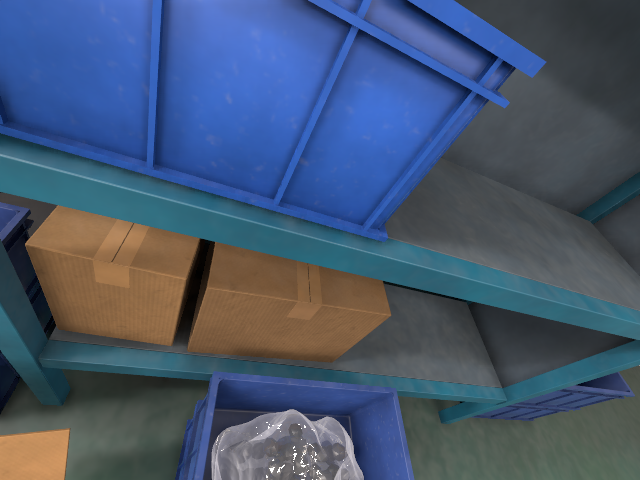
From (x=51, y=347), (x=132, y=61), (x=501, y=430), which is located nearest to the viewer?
(x=132, y=61)

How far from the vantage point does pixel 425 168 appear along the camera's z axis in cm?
30.0

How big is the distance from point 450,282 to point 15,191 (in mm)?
472

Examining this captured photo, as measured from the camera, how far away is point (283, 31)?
20.8 cm

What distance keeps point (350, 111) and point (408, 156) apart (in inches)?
2.91

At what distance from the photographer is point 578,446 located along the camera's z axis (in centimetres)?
132.4

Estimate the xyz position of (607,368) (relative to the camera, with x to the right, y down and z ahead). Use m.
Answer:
(0.685, 0.306, 0.723)

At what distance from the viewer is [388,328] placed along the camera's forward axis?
0.898 m

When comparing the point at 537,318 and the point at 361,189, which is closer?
the point at 361,189

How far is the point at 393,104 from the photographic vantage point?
0.250 meters

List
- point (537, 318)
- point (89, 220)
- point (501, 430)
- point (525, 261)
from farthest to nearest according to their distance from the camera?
point (501, 430) > point (537, 318) > point (525, 261) > point (89, 220)

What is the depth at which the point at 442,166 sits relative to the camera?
2.044 feet

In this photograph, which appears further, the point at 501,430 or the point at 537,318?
the point at 501,430

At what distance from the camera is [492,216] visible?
1.862 feet

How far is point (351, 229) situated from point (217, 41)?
215 millimetres

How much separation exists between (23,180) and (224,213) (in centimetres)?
16.3

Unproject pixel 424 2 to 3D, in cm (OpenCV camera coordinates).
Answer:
(6.7, -15.2, 19.4)

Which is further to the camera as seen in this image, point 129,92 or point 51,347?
point 51,347

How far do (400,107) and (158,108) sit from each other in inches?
7.74

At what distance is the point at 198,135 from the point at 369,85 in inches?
5.87

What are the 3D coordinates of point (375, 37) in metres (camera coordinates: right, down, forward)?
(0.039, -0.143, 0.214)

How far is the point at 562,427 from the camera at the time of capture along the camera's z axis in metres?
1.355

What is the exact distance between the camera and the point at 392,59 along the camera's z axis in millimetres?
225
